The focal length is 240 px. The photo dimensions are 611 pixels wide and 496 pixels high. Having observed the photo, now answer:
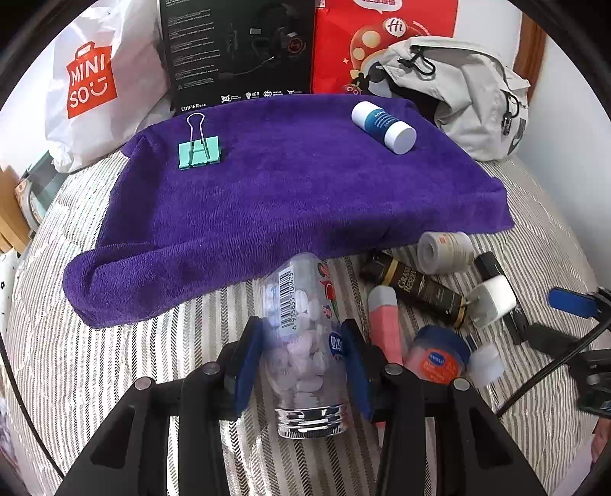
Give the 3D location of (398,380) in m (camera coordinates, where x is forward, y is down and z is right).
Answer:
(0.069, 0.040, 0.033)

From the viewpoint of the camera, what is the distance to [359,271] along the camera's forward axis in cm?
14.6

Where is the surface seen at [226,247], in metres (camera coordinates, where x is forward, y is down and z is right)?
(0.112, -0.009, -0.037)

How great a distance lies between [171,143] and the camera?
0.20 m

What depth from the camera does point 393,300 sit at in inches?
4.76

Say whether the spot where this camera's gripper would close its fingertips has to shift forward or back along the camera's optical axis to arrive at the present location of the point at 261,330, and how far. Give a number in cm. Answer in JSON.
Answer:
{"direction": "back", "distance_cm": 2.4}

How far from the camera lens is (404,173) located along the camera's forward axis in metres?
0.20

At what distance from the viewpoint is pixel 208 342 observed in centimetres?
11.9

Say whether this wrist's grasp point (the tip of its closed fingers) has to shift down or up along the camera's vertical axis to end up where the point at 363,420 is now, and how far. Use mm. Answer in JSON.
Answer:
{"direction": "down", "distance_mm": 45}

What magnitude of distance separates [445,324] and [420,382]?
78 mm

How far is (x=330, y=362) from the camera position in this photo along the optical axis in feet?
0.30

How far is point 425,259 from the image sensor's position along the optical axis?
0.14 metres

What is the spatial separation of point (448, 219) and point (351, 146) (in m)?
0.13

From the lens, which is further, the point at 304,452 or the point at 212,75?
the point at 212,75

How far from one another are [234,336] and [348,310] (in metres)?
0.07

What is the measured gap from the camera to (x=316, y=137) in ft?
0.74

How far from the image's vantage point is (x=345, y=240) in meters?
0.13

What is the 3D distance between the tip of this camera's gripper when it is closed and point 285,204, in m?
0.09

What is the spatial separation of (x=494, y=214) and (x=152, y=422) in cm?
25.9

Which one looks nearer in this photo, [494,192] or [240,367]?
[240,367]

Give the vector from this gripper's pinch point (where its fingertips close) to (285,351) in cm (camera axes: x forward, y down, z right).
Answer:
(-3.6, 0.2, -0.7)

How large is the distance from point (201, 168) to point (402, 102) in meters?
0.27

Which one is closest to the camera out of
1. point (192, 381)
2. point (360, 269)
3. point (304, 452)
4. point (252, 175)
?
point (192, 381)

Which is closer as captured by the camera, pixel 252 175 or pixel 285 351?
pixel 285 351

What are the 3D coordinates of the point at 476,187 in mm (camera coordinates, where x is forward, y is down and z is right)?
(173, -76, 171)

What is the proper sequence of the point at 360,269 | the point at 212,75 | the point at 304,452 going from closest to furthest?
the point at 304,452, the point at 360,269, the point at 212,75

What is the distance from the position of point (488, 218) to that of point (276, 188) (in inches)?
7.33
